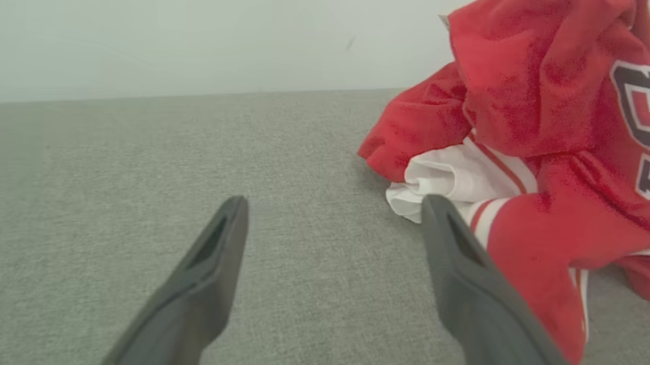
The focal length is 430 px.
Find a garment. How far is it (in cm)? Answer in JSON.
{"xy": [540, 118], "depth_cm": 20.4}
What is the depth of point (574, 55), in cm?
18.7
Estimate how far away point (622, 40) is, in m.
0.186
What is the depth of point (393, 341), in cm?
19.3
